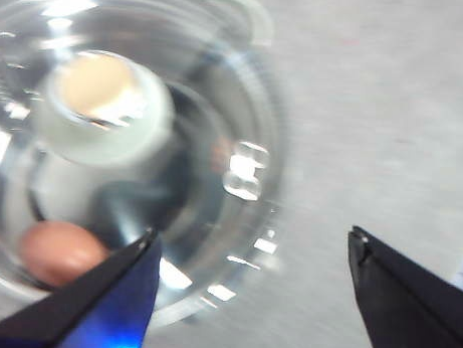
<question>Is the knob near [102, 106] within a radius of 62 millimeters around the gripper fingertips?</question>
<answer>no</answer>
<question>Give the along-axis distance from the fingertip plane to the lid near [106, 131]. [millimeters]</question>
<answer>120</answer>
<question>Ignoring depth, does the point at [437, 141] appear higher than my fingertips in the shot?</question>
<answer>yes</answer>
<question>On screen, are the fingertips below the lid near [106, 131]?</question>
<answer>yes</answer>
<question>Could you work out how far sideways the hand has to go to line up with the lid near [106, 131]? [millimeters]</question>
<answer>left: 80</answer>
